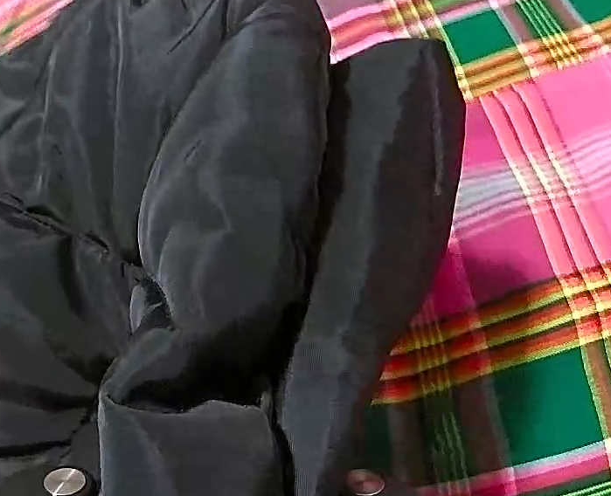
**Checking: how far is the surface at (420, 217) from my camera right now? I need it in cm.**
Around 10.9 cm

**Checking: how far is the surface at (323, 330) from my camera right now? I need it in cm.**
Around 9.5 cm

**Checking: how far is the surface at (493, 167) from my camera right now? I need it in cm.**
Around 23.1 cm

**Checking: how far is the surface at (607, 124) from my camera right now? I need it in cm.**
Around 21.5 cm

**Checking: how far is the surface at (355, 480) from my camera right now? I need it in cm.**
Around 8.4 cm

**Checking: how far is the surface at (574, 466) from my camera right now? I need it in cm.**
Around 16.1 cm

